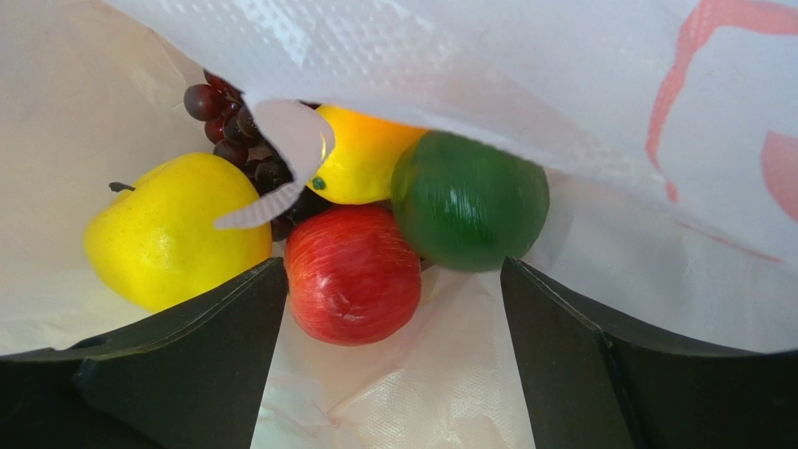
Distance of the orange-yellow mango from the gripper fingertips? I need it in mm. A rough figure will do. Format: JSON
Answer: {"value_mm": 58}
What is the depth gap between the gripper fingertips and the green oval fruit located at (469, 201), along the approach direction only? I need it in mm. A rough figure will do. Format: JSON
Answer: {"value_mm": 27}
what's the side-to-side gap from the fingers to the green oval fruit located at (469, 201)
I need it in mm. A rough figure will do. Format: JSON Count right as positive.
Answer: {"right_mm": 31}
Quick sanity check: is the yellow fruit located at (169, 239) closer than 47 mm to the end effector tips? Format: JSON
Answer: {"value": false}
Is the gripper lined up with the red fruit located at (354, 276) to within 50 mm? Format: JSON
Answer: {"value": true}
What is the forward (approach-axis) distance from the jaw tips to the red fruit located at (354, 276)? I need it in mm. A rough figure will do. Format: JSON
Answer: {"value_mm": 18}
